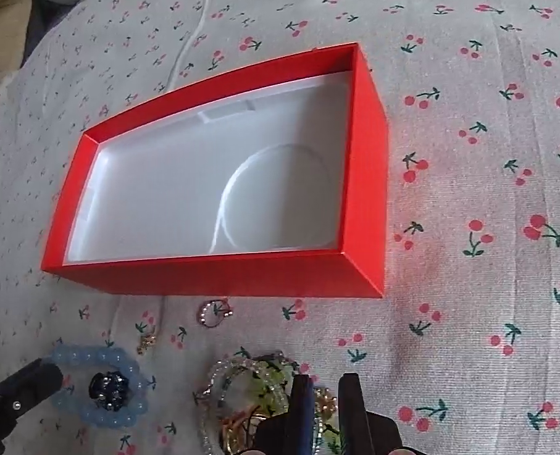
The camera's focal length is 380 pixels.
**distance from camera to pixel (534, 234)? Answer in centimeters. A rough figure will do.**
Roughly 13 cm from the viewpoint.

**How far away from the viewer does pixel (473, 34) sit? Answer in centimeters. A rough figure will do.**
Close to 17 cm.

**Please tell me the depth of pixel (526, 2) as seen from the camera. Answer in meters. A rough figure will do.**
That's 0.17 m.

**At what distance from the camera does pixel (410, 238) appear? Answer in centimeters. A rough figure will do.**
Its depth is about 16 cm.

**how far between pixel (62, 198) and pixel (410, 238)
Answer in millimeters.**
Somewhere around 196 mm.

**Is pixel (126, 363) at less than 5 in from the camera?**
no

